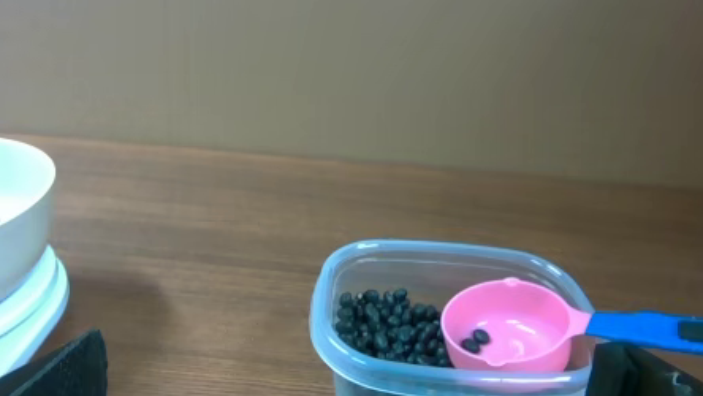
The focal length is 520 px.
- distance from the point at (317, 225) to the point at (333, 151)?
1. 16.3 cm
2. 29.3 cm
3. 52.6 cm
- 1
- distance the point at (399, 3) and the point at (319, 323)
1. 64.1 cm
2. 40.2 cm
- 2
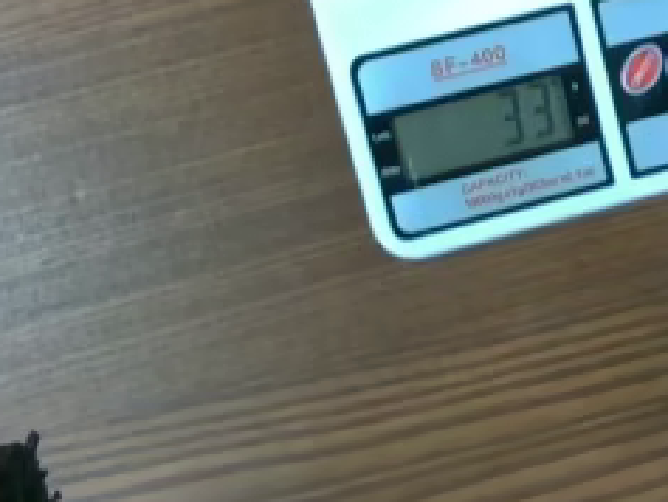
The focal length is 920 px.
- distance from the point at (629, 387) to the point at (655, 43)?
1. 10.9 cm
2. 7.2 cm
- 1
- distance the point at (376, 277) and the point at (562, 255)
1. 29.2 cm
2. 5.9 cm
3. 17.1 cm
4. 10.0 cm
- 2
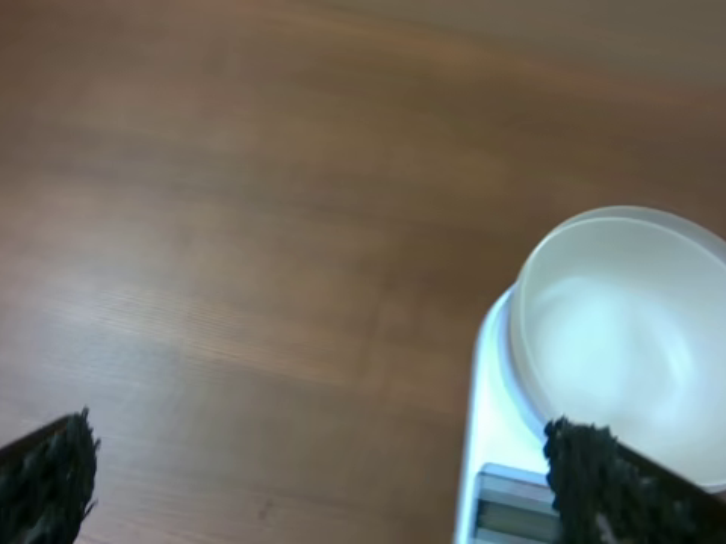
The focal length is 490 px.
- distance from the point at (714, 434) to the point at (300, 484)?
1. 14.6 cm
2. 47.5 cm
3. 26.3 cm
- 3
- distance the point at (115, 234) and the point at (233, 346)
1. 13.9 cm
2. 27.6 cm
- 1
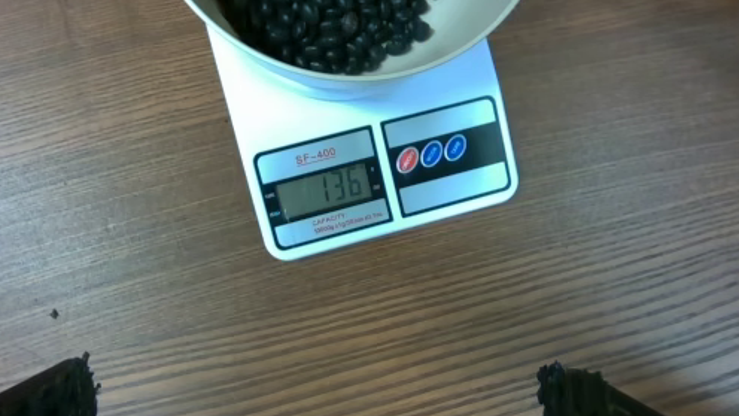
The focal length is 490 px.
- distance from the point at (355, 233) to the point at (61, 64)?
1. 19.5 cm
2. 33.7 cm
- 1
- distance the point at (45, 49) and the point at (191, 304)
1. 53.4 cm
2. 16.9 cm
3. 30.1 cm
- 2
